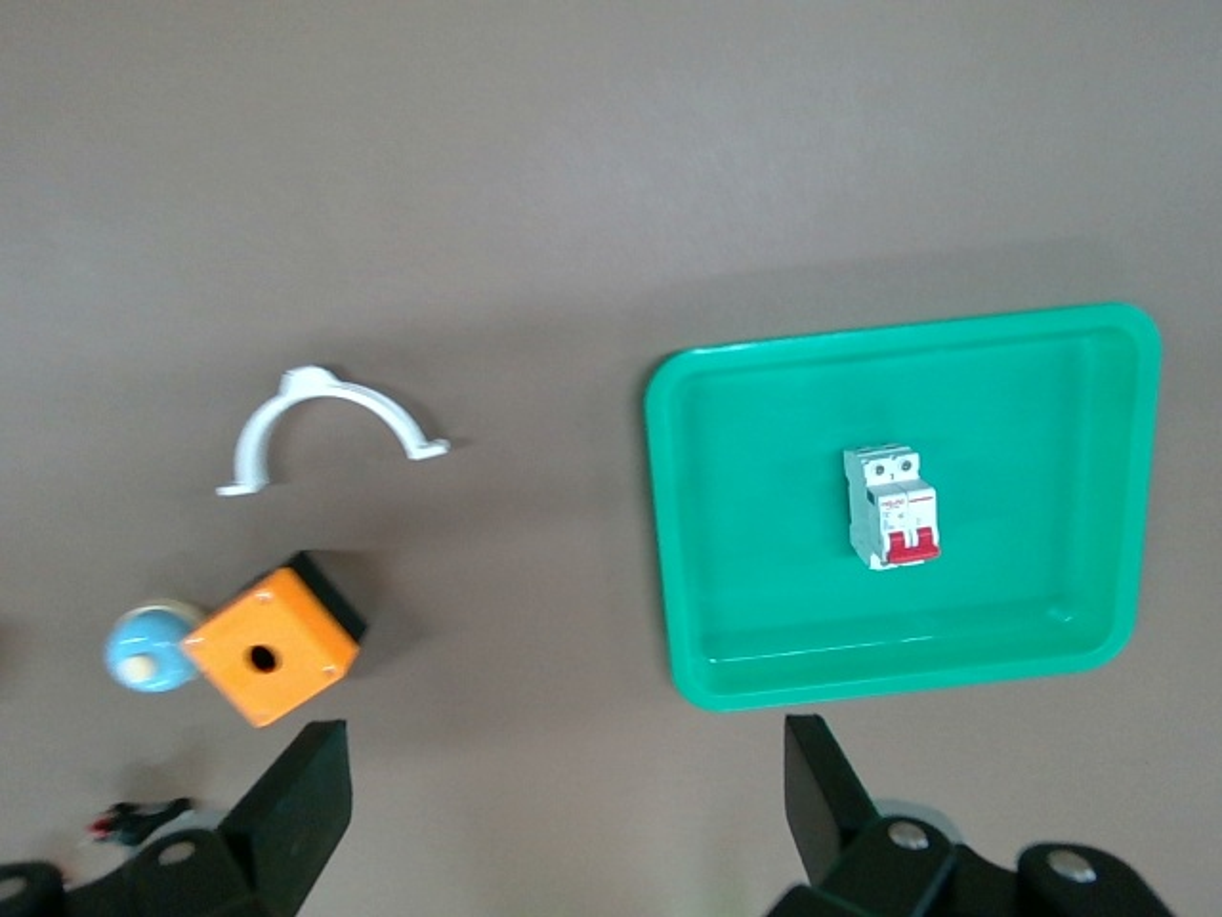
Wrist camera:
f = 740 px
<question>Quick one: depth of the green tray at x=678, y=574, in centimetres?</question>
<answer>About 50.3 centimetres.</answer>
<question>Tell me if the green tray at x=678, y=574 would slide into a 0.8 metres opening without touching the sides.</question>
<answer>Yes.</answer>
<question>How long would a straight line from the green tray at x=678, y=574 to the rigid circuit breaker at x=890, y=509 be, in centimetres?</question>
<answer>About 14.3 centimetres.</answer>
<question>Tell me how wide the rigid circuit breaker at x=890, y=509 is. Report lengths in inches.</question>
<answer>About 2.3 inches.</answer>
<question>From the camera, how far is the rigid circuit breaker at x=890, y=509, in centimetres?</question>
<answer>About 45.6 centimetres.</answer>
